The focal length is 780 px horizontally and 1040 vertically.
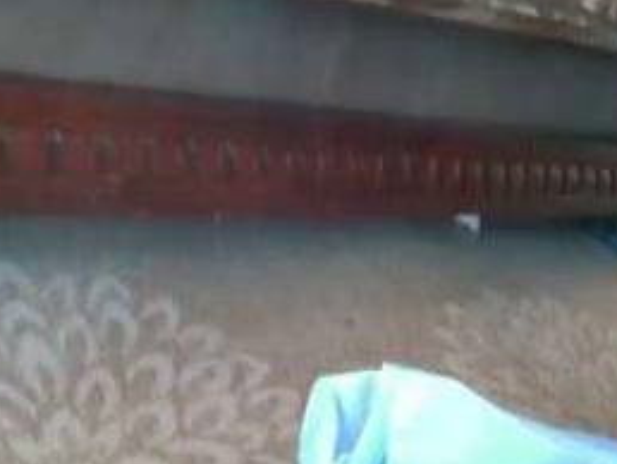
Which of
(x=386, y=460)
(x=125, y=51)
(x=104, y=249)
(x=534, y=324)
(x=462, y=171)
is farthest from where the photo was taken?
(x=534, y=324)

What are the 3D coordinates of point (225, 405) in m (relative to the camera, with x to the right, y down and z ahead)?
(-0.071, 0.110, 0.656)

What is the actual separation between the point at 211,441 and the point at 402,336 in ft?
0.95

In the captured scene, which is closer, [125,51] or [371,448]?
[371,448]

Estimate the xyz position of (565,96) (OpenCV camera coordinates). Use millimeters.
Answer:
(312, -123, 972)

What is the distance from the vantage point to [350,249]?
0.95m

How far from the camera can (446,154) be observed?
87.0cm

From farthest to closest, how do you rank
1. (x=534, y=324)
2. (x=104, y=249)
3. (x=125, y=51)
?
(x=534, y=324), (x=104, y=249), (x=125, y=51)

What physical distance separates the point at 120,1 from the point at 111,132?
0.255 ft

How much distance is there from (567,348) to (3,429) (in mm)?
680

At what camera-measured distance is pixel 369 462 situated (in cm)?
21.3

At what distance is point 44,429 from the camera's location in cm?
56.5

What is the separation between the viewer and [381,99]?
2.596ft

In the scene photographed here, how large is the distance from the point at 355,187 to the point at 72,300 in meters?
0.29

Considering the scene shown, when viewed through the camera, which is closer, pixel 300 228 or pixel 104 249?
pixel 104 249

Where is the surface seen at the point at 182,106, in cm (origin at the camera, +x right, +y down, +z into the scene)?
(-10.6, -7.9, 65.6)

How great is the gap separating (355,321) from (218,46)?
0.933ft

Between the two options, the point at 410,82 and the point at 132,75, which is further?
the point at 410,82

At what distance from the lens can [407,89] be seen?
807 mm

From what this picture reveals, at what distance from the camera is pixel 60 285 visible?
0.70 m

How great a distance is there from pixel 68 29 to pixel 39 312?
0.19m

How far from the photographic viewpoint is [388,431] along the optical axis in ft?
0.72

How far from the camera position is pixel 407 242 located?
1.02 m
